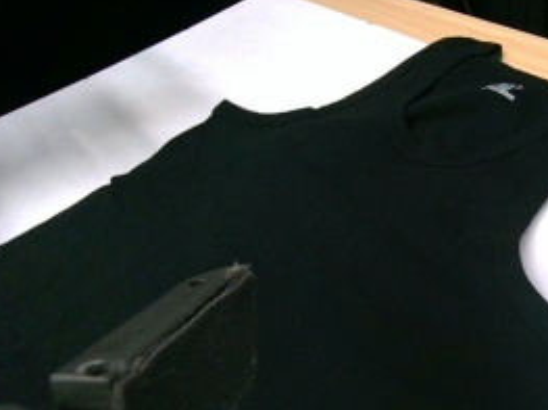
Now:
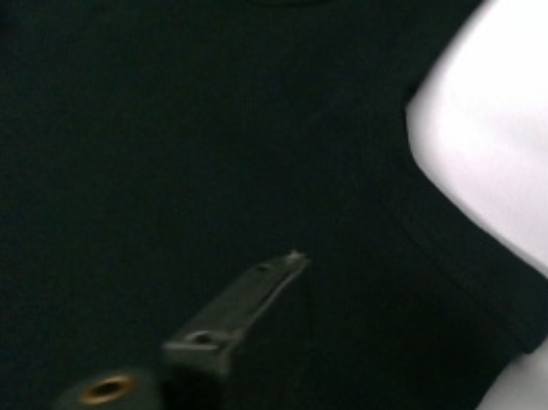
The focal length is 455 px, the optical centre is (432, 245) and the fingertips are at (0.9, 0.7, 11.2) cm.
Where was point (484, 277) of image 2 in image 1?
out of view
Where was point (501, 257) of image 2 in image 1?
out of view
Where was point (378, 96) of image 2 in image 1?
[501, 235]
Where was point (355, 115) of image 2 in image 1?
[487, 245]
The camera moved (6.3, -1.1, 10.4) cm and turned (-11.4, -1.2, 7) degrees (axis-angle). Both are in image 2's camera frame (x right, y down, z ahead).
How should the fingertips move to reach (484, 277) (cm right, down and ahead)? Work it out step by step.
In image 1: out of view, so can't triangulate
Estimated depth: about 12.6 cm
Right of the camera = (x - centre x) * depth / focal length = (484 - 432) * 12.6 / 455 = 1.4 cm
Down from the camera = (y - centre y) * depth / focal length = (277 - 245) * 12.6 / 455 = 0.9 cm
From the fingertips = (right, down, depth) - fingertips = (1.4, 0.9, 12.6) - (0.9, 0.7, 11.2) = (0.5, 0.2, 1.4) cm
Between the fingers? maybe
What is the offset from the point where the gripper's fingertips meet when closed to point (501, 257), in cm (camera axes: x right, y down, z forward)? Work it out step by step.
In image 1: out of view, so can't triangulate
Estimated depth: about 12.7 cm
Right of the camera = (x - centre x) * depth / focal length = (501 - 432) * 12.7 / 455 = 1.9 cm
Down from the camera = (y - centre y) * depth / focal length = (257 - 245) * 12.7 / 455 = 0.3 cm
From the fingertips = (right, down, depth) - fingertips = (1.9, 0.3, 12.7) - (0.9, 0.7, 11.2) = (1.0, -0.4, 1.5) cm
Between the fingers? maybe
